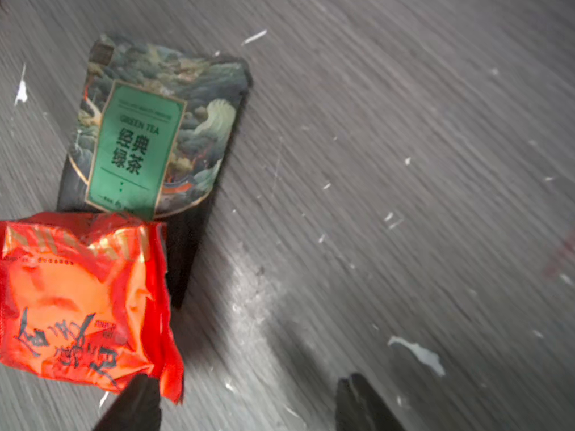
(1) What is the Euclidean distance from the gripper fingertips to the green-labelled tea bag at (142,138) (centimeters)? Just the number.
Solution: 9.0
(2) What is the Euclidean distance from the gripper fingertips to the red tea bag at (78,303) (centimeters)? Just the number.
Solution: 7.3
